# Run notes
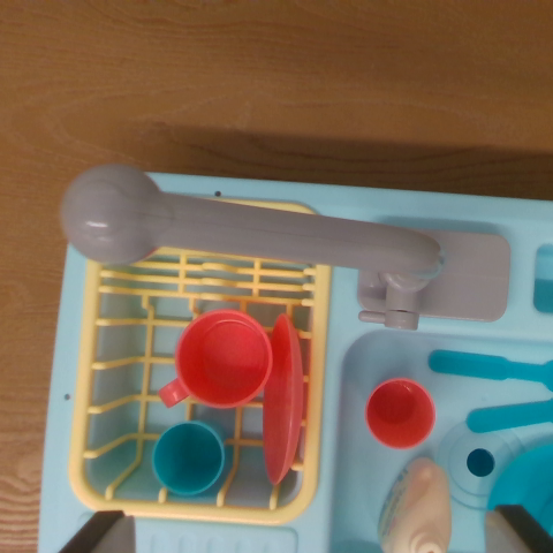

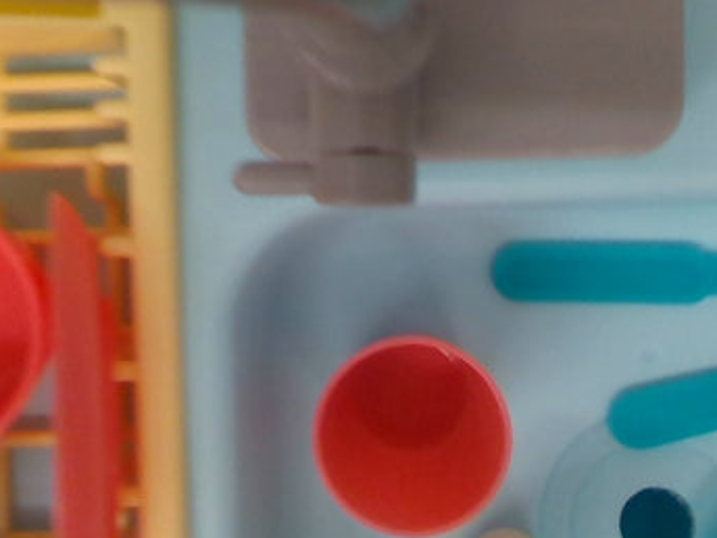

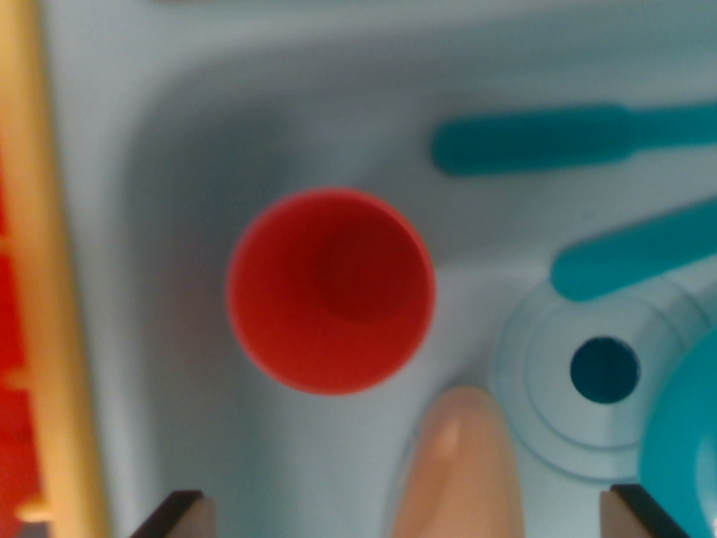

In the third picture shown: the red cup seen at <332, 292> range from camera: 20.3 cm
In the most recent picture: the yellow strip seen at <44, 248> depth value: 14.0 cm
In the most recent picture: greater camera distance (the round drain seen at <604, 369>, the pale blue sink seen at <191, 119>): The round drain
